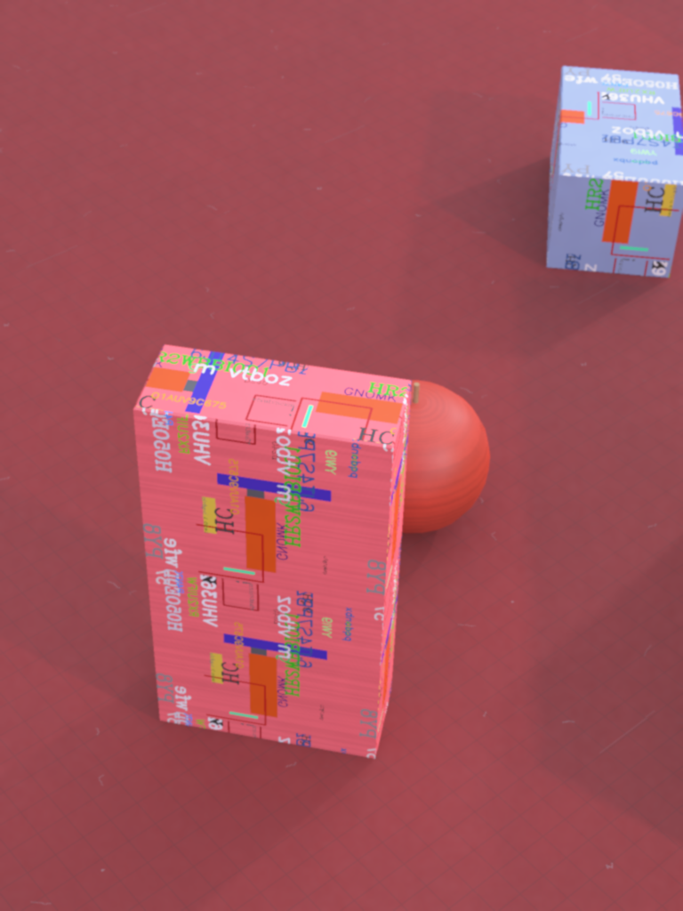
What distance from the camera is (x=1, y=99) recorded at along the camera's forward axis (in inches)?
40.62

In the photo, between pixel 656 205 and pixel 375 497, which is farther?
pixel 656 205

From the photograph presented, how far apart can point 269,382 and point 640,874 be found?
238 mm

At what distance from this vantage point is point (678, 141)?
2.917 feet

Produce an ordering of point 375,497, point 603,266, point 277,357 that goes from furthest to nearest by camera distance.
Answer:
point 603,266 → point 277,357 → point 375,497

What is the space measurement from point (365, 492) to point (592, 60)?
63.6 cm

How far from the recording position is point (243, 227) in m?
0.927

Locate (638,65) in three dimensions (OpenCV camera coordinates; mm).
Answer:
(205, -268, 1086)

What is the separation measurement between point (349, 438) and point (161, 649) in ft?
0.472

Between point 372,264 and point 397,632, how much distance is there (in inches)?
11.03

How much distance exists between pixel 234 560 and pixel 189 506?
29mm

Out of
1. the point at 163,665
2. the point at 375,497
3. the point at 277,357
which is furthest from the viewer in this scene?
the point at 277,357

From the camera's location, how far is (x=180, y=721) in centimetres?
65.1

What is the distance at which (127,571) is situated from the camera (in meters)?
0.717

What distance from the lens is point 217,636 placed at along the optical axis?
2.003 feet

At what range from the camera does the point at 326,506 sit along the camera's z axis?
0.553 meters

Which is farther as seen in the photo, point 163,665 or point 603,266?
point 603,266

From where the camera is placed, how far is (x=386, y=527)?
1.815 ft

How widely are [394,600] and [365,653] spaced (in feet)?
0.096

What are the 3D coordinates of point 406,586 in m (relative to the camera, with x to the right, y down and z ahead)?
(0.030, 0.059, 0.714)

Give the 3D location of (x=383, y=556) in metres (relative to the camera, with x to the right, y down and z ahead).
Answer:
(0.015, 0.036, 0.563)

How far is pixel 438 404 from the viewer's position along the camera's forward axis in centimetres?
70.8

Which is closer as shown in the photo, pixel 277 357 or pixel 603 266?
pixel 277 357
